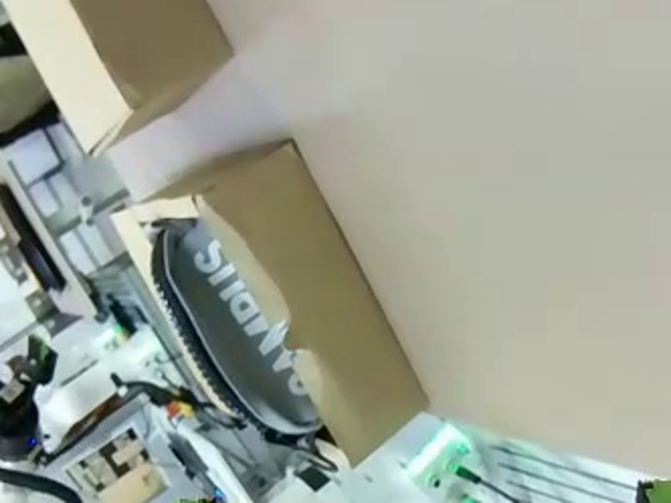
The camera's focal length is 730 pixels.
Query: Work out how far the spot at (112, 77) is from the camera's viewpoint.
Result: Estimated at 473 mm.
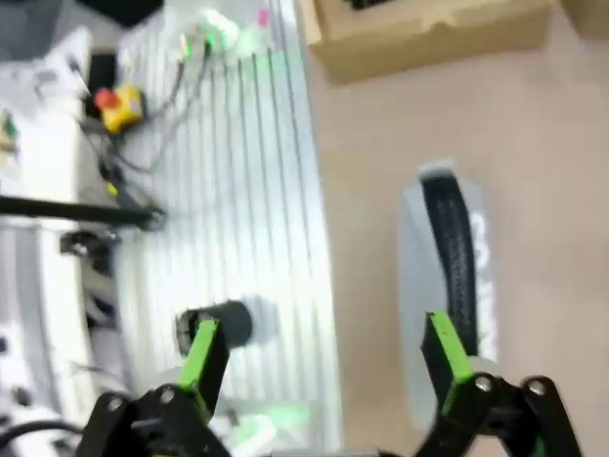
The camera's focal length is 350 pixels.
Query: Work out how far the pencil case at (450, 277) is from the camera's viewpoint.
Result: Estimated at 240 mm.
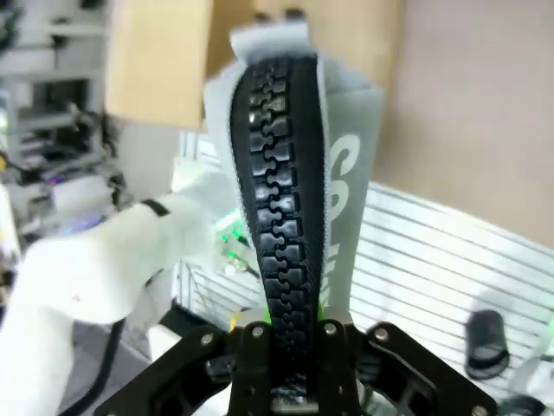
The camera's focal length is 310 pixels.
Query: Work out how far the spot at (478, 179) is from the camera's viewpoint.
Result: Estimated at 294 mm.
